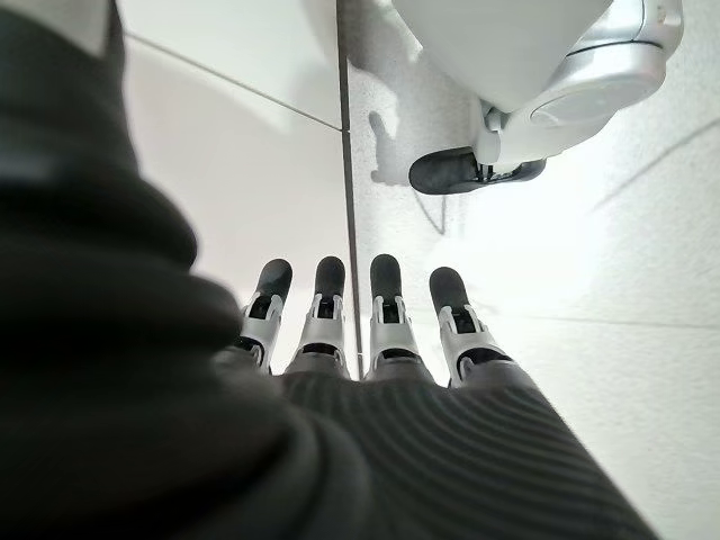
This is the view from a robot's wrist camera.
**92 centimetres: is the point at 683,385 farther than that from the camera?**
No.

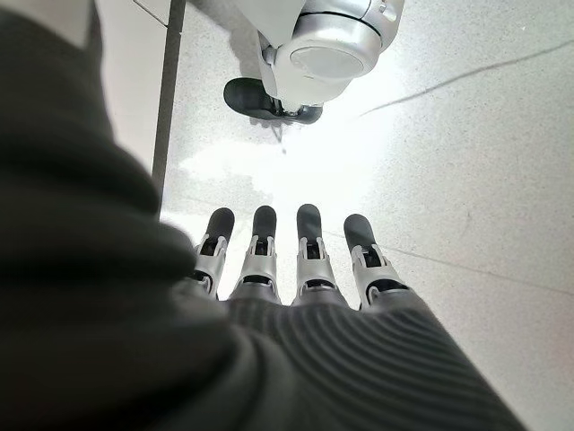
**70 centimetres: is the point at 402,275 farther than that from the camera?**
No.

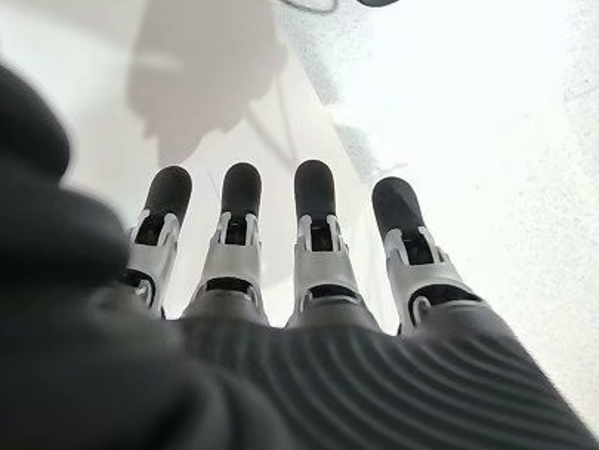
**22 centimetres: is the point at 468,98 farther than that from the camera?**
Yes.

